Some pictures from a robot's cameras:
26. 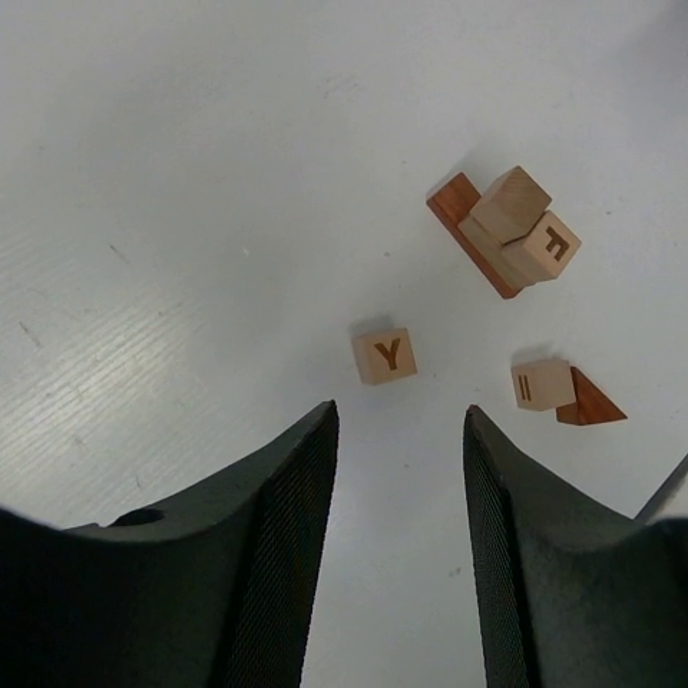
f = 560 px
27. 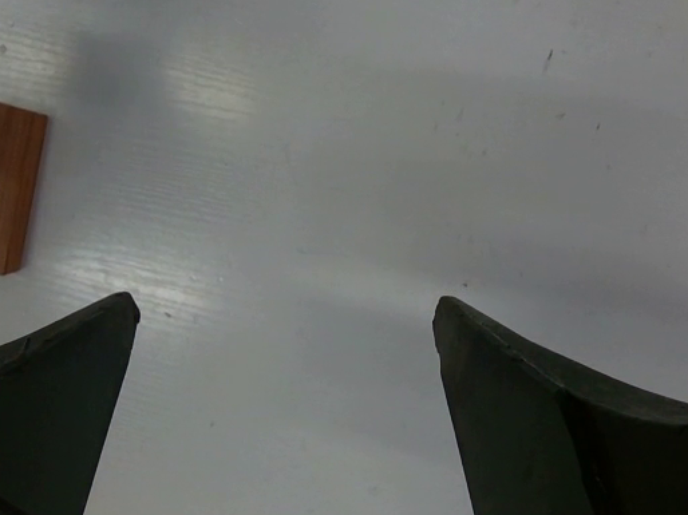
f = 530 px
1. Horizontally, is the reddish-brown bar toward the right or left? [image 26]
right
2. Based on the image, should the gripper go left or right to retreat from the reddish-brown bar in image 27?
right
